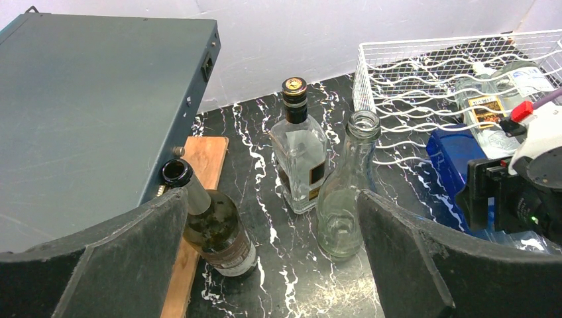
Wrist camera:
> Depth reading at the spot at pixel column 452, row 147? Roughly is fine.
0.48 m
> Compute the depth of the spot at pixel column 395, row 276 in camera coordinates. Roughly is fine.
0.10 m
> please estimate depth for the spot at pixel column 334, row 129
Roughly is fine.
0.64 m
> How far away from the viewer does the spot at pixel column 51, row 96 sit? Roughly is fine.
0.31 m
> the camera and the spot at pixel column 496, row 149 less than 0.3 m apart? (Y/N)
N
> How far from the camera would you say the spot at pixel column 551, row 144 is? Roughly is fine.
0.29 m
